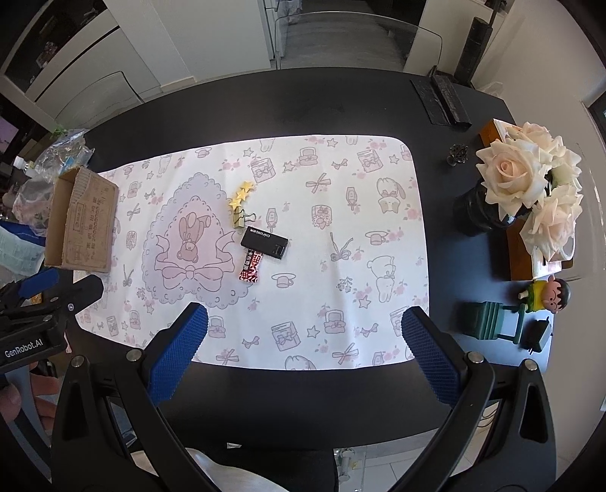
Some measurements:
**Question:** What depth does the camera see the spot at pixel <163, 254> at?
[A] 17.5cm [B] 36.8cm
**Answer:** B

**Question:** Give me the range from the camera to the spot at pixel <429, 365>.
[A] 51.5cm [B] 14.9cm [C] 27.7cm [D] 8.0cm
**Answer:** D

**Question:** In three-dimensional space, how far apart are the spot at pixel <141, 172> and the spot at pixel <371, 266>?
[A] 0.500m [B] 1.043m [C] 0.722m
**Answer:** A

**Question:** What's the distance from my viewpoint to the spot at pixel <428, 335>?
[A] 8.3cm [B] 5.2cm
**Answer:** A

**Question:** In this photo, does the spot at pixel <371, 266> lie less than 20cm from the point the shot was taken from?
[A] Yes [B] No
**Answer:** B

